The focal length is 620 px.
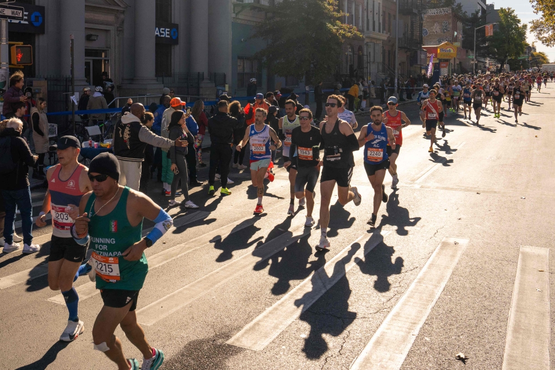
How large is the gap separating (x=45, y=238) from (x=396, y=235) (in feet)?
17.6

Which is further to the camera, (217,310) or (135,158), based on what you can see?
(135,158)

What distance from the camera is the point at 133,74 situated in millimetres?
26625

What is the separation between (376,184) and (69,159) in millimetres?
5857

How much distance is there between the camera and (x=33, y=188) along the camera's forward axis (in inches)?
523

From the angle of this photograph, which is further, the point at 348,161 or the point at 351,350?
the point at 348,161

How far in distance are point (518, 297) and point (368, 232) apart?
3.19m

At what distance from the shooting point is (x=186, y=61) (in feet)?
99.0

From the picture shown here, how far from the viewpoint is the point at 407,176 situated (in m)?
14.9

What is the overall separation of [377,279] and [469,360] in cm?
225

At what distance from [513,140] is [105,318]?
790 inches

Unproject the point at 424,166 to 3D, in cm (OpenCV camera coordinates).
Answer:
(393, -50, 1645)

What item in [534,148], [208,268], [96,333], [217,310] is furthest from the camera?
[534,148]

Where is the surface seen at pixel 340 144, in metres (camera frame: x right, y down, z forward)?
(0.90, -0.58, 8.84)

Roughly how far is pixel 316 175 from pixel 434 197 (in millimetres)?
3731

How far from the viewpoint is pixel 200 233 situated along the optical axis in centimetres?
973

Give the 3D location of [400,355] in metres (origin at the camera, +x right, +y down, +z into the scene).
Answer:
(1.07, 1.47, 5.34)

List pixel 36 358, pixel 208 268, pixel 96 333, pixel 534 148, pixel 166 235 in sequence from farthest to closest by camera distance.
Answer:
pixel 534 148 > pixel 166 235 > pixel 208 268 > pixel 36 358 > pixel 96 333

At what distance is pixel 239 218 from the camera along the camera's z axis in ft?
35.2

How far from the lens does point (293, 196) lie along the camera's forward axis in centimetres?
1094

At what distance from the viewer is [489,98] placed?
146ft

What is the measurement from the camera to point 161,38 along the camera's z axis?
93.5ft

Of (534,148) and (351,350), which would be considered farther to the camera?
(534,148)
